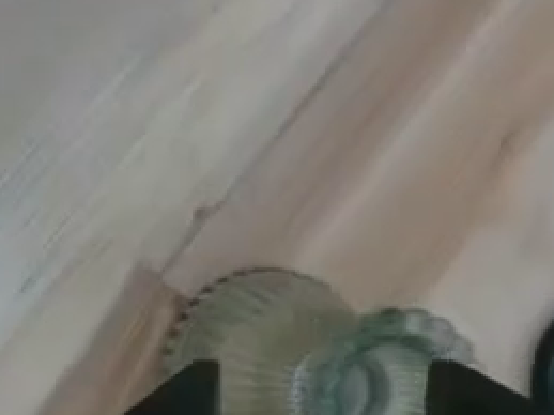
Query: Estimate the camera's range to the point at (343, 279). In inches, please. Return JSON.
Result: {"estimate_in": 9.1}
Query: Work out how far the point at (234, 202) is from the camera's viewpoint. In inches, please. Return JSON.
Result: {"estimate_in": 8.8}
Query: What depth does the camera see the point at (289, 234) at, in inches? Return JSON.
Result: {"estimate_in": 9.0}
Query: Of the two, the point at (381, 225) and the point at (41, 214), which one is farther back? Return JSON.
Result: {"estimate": "point at (381, 225)"}
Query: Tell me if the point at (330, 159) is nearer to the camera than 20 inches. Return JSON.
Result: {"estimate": true}
